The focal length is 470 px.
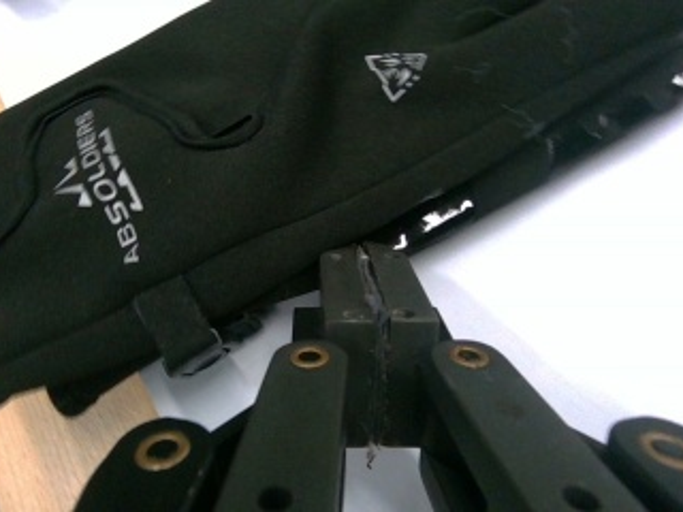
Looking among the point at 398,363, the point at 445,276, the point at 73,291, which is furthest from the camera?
the point at 445,276

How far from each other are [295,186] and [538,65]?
0.252ft

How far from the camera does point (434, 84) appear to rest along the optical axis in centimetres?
13.1

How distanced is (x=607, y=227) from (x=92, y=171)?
0.156 meters

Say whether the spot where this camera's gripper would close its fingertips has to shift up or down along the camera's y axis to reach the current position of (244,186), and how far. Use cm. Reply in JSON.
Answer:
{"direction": "up", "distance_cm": 2.5}

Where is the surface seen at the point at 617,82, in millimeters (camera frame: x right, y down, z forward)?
(79, -50, 136)

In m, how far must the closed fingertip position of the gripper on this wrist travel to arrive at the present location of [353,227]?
0.015

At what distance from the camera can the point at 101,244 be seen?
114mm

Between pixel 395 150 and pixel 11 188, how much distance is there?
117mm

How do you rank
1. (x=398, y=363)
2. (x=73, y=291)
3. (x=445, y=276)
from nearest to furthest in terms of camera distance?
(x=398, y=363), (x=73, y=291), (x=445, y=276)

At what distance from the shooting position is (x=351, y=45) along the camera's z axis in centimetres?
14.9

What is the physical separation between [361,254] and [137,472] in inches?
2.83

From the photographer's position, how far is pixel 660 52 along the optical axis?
0.138m

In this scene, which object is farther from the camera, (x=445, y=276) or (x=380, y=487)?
(x=445, y=276)

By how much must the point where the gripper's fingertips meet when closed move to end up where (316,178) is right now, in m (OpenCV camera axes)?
(-0.010, -0.027, 0.011)

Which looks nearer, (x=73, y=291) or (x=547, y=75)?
(x=73, y=291)

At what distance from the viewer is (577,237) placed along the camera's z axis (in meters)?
0.143

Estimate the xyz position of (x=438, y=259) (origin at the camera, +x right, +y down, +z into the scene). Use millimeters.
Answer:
(28, 1, 136)

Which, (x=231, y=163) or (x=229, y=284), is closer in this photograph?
(x=229, y=284)

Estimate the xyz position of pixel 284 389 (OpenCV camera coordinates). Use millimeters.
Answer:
(-8, 19, 64)

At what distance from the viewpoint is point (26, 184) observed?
0.130 metres

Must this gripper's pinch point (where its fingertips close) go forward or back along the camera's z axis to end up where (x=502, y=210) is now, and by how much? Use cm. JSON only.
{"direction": "forward", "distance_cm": 2.8}

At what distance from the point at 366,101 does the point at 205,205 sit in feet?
0.181

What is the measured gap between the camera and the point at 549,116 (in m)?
0.130

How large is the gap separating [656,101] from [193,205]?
0.443 ft

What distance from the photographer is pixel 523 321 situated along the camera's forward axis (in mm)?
135

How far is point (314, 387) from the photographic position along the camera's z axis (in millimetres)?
65
